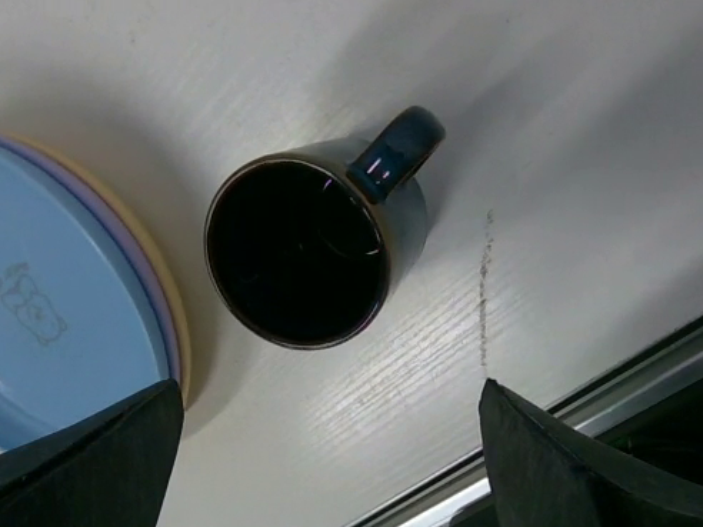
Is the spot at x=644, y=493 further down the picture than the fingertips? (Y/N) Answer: Y
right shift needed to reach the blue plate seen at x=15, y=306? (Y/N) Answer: N
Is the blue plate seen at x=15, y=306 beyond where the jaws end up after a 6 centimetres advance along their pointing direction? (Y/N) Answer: Y
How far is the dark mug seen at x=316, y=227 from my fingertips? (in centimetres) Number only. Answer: 11.1
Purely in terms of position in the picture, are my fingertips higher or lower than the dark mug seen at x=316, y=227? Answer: lower
